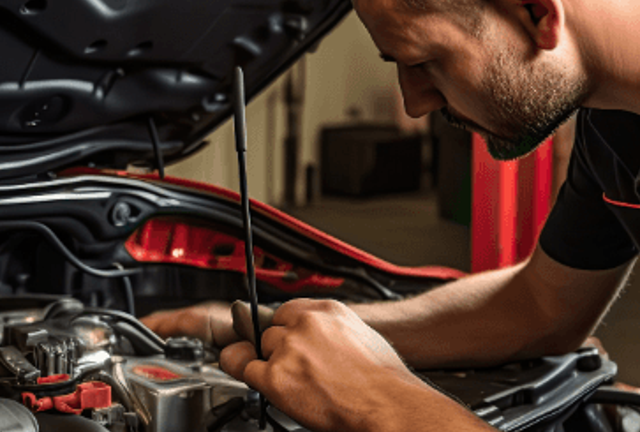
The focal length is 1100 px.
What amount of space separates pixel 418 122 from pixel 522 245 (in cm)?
448

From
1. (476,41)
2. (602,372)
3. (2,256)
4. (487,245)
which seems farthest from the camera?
(487,245)

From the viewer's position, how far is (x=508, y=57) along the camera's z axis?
1083 mm

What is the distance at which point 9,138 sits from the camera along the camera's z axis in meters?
1.95

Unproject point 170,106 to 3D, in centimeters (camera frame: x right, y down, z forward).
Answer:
(-29, -21, 211)

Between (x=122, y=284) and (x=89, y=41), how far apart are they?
515 millimetres

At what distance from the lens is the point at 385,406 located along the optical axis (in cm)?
111

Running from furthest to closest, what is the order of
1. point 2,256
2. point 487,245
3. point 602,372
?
point 487,245 > point 2,256 > point 602,372

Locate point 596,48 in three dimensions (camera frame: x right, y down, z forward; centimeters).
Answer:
(27, -16, 109)

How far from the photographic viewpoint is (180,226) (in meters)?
2.19

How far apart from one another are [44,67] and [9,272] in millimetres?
408

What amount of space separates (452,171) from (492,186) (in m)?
3.11

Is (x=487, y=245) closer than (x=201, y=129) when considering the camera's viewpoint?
No

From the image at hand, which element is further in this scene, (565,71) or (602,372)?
(602,372)

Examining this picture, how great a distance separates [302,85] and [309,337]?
22.2ft

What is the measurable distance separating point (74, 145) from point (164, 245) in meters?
0.29

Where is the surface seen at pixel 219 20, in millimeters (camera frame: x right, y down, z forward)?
(-178, -344, 1943)

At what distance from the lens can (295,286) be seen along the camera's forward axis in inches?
88.1

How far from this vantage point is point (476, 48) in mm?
1077

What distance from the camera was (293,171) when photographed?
25.4 feet

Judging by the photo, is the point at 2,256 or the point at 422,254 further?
the point at 422,254

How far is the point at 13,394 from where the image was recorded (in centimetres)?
127

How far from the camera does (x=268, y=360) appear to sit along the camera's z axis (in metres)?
1.19
